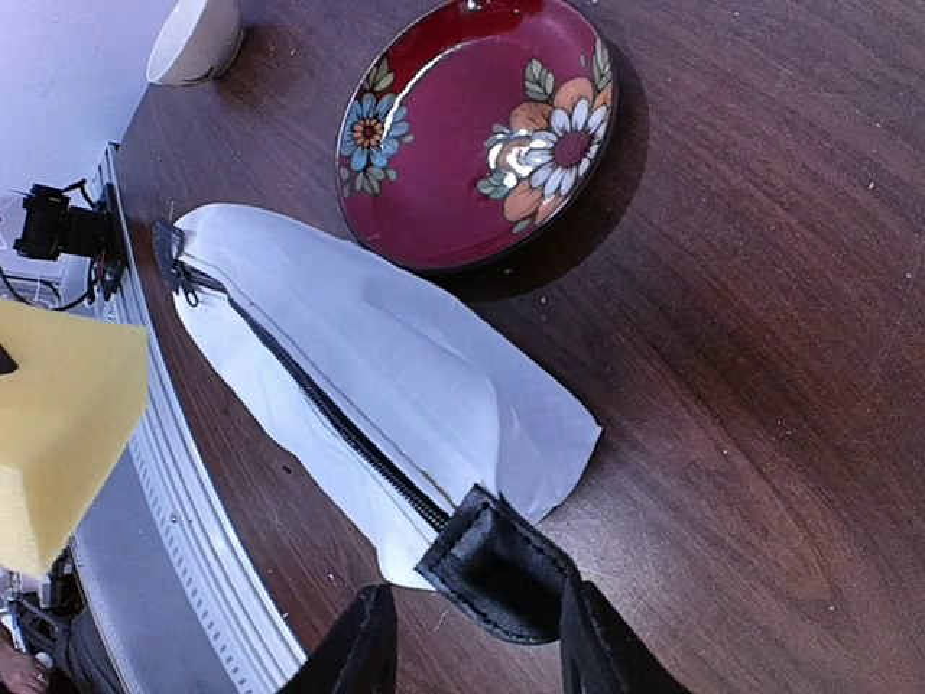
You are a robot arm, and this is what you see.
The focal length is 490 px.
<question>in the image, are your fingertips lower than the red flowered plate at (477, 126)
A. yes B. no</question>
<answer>A</answer>
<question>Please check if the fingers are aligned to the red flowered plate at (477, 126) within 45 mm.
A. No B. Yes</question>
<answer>A</answer>
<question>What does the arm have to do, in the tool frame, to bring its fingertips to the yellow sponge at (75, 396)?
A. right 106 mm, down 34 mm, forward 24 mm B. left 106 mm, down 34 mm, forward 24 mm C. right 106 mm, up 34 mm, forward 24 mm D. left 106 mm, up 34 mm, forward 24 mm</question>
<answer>D</answer>
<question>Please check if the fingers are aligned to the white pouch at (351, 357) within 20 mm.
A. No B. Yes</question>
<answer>A</answer>
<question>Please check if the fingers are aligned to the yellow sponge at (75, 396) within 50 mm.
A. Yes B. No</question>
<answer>B</answer>
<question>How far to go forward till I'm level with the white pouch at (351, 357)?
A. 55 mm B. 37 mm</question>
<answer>A</answer>
